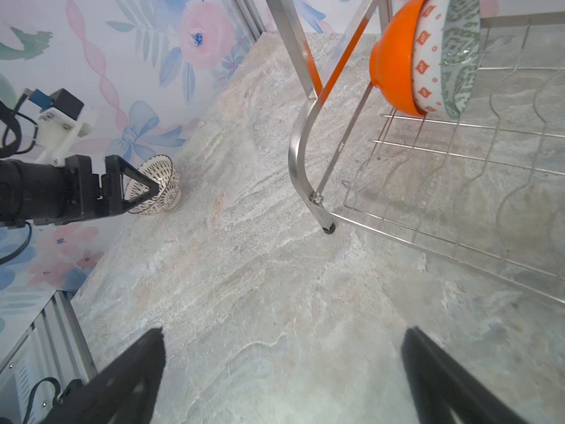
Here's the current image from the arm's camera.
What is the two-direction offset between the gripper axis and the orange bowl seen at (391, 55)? right: 10.8 centimeters, then up: 9.4 centimeters
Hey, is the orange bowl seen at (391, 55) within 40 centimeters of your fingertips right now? yes
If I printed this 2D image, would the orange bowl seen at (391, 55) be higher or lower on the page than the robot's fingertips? higher
